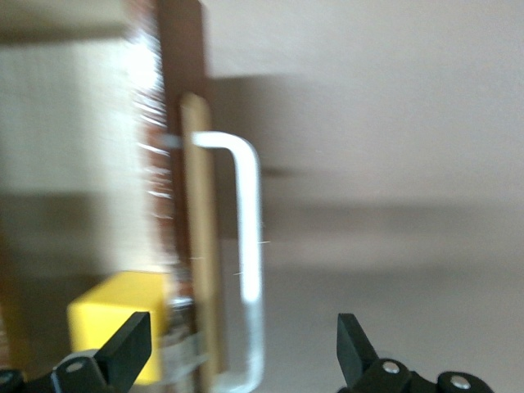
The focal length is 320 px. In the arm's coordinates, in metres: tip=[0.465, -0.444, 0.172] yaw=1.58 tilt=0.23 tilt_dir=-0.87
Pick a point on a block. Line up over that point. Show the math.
Block: at (111, 318)
Going straight down, the gripper lands at: (284, 219)
Gap right in the picture ≈ -0.077 m
Gap up in the picture ≈ -0.006 m
Picture right, in the arm's axes = (cos(yaw), sin(yaw)) = (cos(1.58), sin(1.58)) = (-0.009, 1.000)
Picture up, in the arm's axes = (-sin(yaw), cos(yaw)) = (-1.000, -0.009)
Move = gap right × picture right + gap up × picture up = -0.077 × (-0.009, 1.000) + (-0.006) × (-1.000, -0.009) = (0.007, -0.077) m
Goal = tip + move = (0.465, -0.444) + (0.007, -0.077) = (0.472, -0.521) m
Length of the move = √(0.007² + (-0.077)²) = 0.077 m
Lined up before moving (within 0.02 m)? 0.077 ≥ 0.02, so no
